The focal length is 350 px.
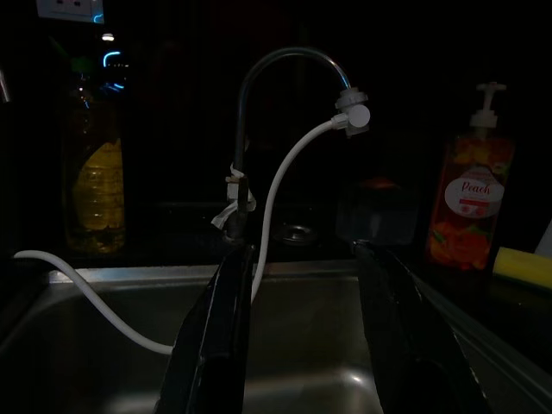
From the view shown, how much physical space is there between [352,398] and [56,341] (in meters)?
0.432

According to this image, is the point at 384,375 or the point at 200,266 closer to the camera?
the point at 384,375

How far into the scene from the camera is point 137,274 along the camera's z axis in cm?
49.1

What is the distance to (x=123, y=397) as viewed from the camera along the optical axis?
0.484 m

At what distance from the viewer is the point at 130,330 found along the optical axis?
0.447 m

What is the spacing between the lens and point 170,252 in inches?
20.78

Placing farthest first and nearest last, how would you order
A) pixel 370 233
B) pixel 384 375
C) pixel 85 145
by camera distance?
pixel 370 233
pixel 85 145
pixel 384 375

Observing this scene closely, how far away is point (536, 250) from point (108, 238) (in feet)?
2.320

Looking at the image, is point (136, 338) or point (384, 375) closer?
point (384, 375)

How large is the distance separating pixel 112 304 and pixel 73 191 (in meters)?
0.170

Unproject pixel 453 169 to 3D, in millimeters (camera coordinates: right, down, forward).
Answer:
(267, -45, 521)

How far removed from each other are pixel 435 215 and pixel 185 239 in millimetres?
401

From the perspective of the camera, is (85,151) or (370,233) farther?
(370,233)

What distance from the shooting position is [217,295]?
7.8cm

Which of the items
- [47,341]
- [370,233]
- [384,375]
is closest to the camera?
[384,375]

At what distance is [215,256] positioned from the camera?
53.0 cm

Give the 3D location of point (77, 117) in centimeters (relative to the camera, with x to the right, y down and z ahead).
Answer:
(-26.2, -10.8, 45.8)

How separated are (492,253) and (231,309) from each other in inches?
25.54

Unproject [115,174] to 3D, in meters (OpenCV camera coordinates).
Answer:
(-0.226, -0.035, 0.490)

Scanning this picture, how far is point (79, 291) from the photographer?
45.2cm

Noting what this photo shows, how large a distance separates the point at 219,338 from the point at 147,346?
1.467ft

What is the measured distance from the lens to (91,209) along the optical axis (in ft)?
1.646

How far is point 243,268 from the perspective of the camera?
8.8cm
